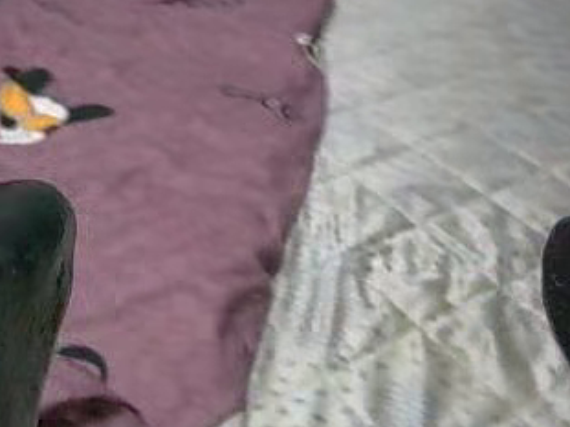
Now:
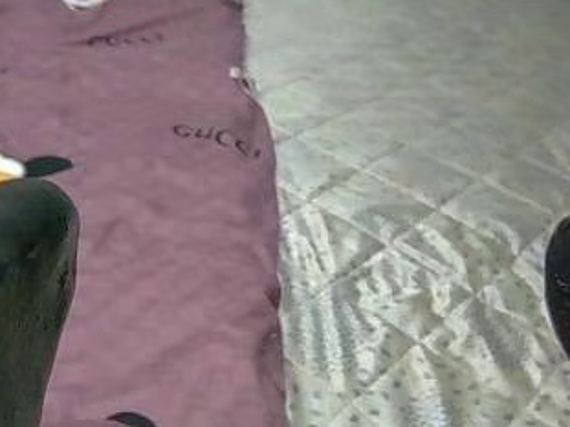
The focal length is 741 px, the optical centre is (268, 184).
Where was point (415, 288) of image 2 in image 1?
[434, 272]
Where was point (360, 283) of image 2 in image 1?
[375, 259]
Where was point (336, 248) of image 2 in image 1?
[359, 221]
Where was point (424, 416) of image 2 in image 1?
[400, 403]
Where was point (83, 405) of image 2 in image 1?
hidden
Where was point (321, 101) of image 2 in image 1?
[394, 76]
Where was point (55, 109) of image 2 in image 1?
[115, 61]
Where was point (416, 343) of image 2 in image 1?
[416, 328]
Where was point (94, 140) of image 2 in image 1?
[141, 92]
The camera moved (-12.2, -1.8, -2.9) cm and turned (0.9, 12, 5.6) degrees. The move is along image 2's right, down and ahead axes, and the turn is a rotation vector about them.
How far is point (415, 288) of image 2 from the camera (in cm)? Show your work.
Match in image 1: (434, 272)
Lens distortion: small
Corrected for the turn = (434, 272) rotated by (-0.9, -12, -5.6) degrees = (285, 273)
Disparity in x = 285 - 415 = -130 px
Pixels from centre = 285 - 268 = 17 px
Depth = (focal length · move right - pixels from centre · move ahead) / disparity = (741 · (-12.2) - 17 · (-2.9)) / (-130) = (-9040.2 - (-49.3)) / (-130) = -8990.9 / (-130) = 69.2 cm
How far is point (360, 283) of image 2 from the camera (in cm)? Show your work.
Match in image 1: (375, 259)
Lens distortion: small
Corrected for the turn = (375, 259) rotated by (-0.9, -12, -5.6) degrees = (227, 267)
Disparity in x = 227 - 360 = -133 px
Pixels from centre = 227 - 268 = -41 px
Depth = (focal length · move right - pixels from centre · move ahead) / disparity = (741 · (-12.2) - (-41) · (-2.9)) / (-133) = (-9040.2 - 118.9) / (-133) = -9159.1 / (-133) = 68.9 cm
